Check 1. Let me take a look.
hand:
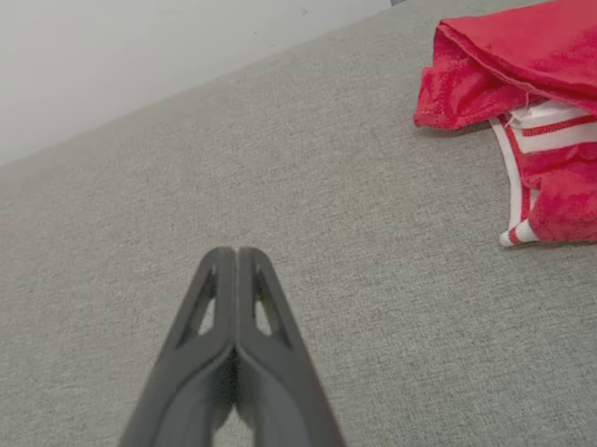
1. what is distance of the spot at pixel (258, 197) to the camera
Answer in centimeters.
Estimated at 31.5 cm.
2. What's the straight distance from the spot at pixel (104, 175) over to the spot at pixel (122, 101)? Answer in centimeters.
I get 32.4 cm.
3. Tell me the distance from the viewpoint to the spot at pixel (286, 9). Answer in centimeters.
64.1 cm, roughly.
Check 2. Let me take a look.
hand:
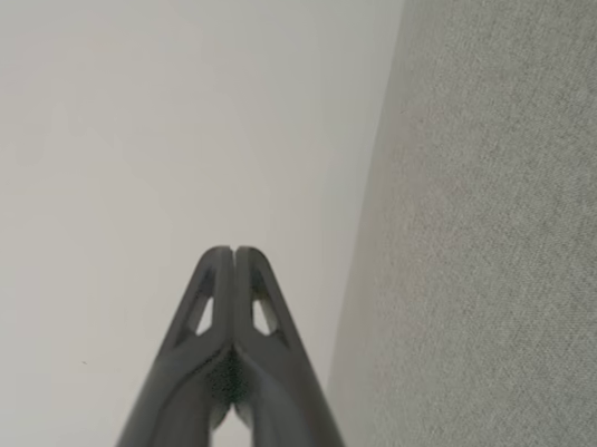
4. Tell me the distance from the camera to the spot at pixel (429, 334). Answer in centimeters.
Roughly 31.8 cm.
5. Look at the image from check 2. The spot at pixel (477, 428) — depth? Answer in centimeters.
About 26.8 cm from the camera.
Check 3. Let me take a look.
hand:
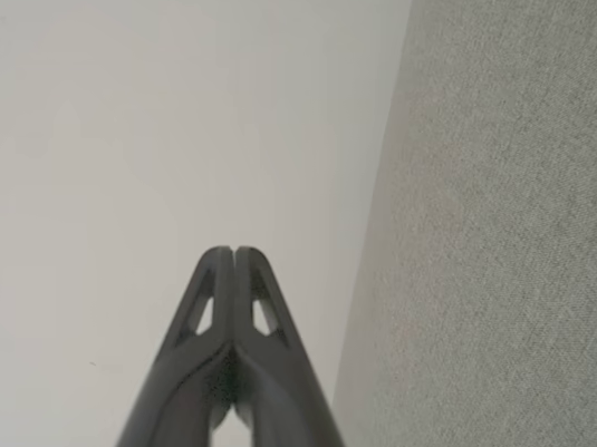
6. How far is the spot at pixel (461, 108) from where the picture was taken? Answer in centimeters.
28.2 cm from the camera.
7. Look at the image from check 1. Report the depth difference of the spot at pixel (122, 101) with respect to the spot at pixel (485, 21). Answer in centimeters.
Just about 38.0 cm.
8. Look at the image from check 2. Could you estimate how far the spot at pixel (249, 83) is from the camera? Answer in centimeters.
57.4 cm or so.
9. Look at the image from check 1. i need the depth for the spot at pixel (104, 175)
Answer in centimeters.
The spot at pixel (104, 175) sits about 39.4 cm away.
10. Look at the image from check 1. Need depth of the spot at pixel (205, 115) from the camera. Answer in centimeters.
About 40.2 cm.
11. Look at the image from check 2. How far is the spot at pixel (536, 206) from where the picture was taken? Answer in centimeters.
Looks like 22.0 cm.
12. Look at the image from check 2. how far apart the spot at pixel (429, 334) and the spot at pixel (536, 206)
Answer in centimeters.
Straight line: 12.1 cm.
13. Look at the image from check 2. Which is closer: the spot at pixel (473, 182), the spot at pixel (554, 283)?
It looks like the spot at pixel (554, 283) is nearer.
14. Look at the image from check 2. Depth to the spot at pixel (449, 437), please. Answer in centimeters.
Roughly 29.5 cm from the viewpoint.
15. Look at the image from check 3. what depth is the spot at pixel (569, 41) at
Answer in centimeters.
I'd estimate 20.0 cm.
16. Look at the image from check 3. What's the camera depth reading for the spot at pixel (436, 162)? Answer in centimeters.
It's roughly 31.0 cm from the lens.
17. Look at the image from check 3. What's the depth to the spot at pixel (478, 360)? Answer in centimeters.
Around 27.2 cm.
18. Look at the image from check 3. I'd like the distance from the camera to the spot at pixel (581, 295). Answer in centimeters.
It's about 20.2 cm away.
